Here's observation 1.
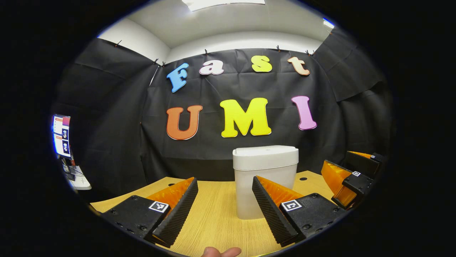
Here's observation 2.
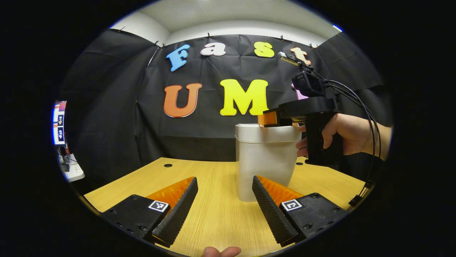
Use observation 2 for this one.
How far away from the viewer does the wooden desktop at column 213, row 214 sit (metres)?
0.240 m
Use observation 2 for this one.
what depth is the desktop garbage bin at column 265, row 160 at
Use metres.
0.282 m
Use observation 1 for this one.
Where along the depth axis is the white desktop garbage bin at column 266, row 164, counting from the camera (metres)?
0.262 m
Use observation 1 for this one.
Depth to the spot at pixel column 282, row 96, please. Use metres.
0.770 m
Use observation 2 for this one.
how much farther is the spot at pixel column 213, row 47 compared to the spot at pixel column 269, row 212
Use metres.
0.674 m
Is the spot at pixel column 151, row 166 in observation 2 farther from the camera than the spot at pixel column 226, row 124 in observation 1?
no
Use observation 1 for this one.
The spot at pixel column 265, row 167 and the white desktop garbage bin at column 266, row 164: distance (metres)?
0.011 m
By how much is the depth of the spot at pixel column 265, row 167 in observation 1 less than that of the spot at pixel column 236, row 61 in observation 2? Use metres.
0.488 m
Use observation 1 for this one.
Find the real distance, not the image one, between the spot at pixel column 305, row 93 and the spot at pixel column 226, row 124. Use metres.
0.706 m
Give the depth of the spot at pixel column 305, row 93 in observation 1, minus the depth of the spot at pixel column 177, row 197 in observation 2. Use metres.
0.634 m
